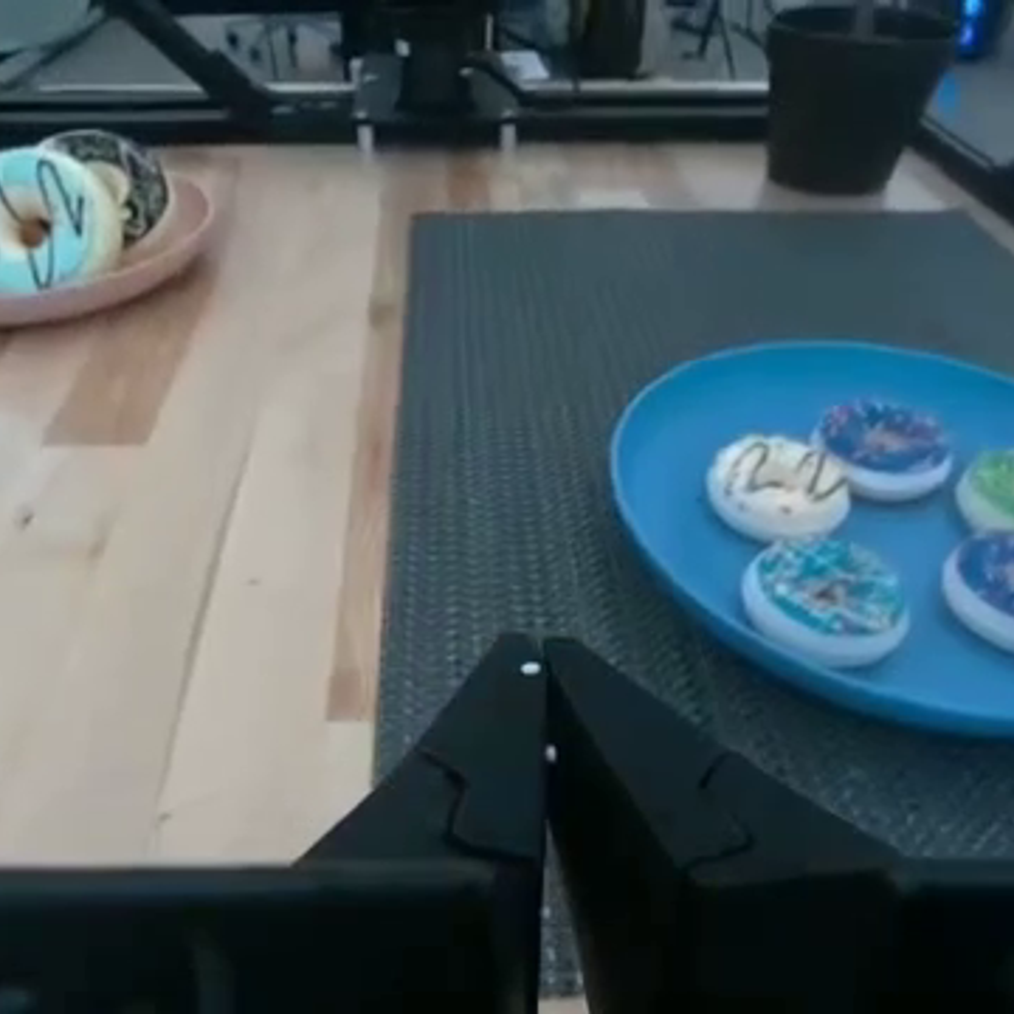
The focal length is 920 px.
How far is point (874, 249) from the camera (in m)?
0.539
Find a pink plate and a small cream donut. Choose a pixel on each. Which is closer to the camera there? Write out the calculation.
Pink plate: at (170, 249), depth ≈ 50.3 cm
Small cream donut: at (775, 483), depth ≈ 32.0 cm
Compare the depths: 32.0 < 50.3
Answer: small cream donut
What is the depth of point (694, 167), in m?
0.656
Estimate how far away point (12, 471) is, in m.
0.366
